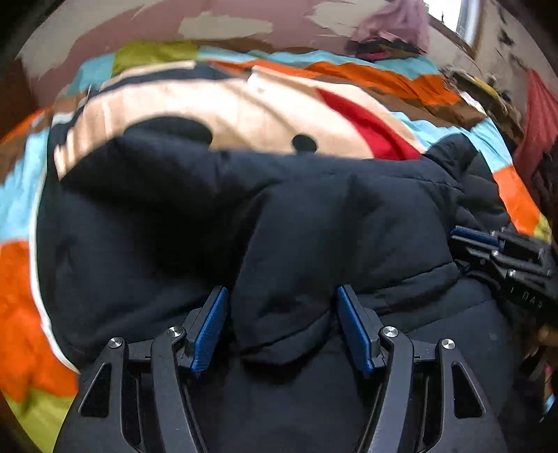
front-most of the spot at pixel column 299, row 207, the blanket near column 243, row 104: spot at pixel column 299, row 207
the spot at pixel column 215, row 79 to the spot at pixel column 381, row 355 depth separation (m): 0.170
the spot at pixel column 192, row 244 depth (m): 0.126
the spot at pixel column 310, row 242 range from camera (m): 0.110
